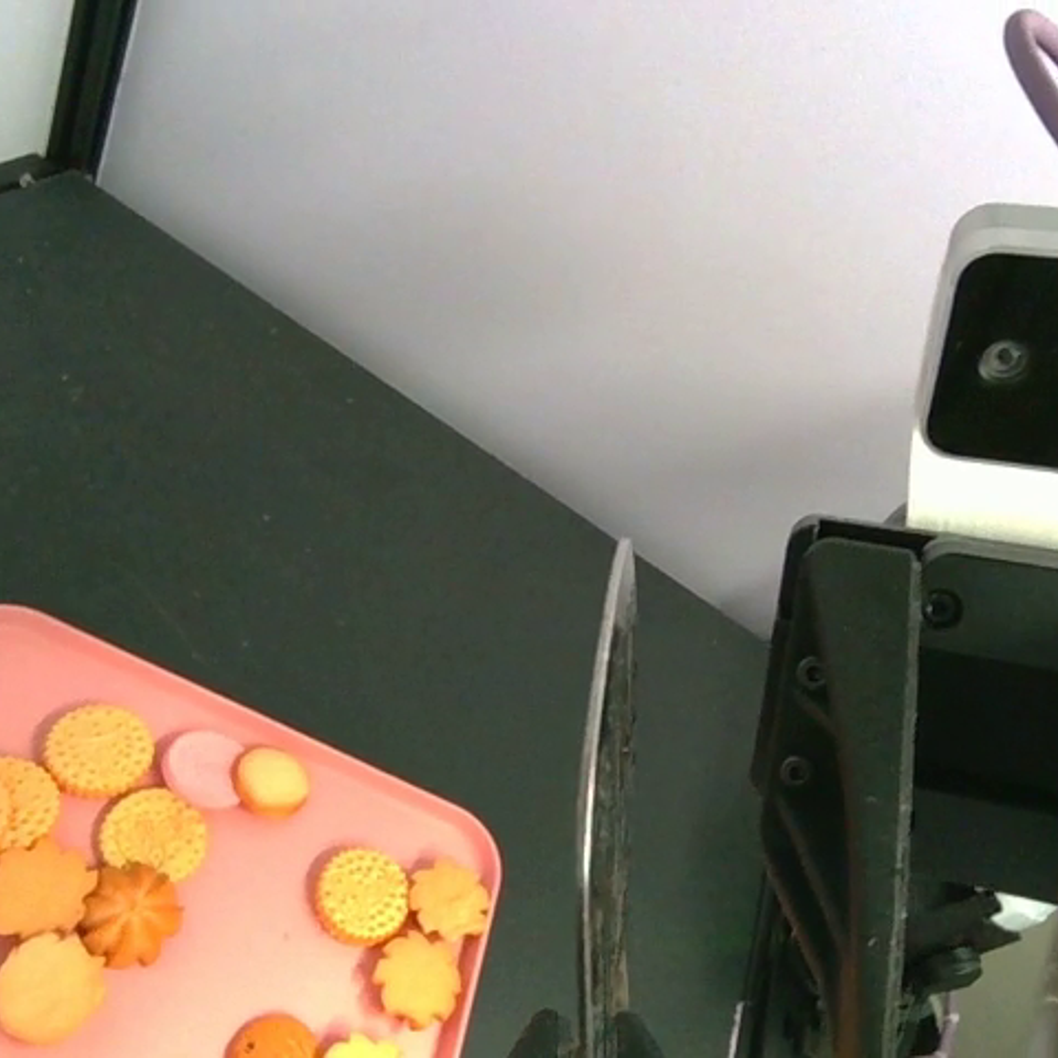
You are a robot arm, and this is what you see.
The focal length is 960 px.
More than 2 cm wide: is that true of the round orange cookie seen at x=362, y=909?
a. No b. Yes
b
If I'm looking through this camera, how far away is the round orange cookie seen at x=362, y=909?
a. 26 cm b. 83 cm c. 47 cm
c
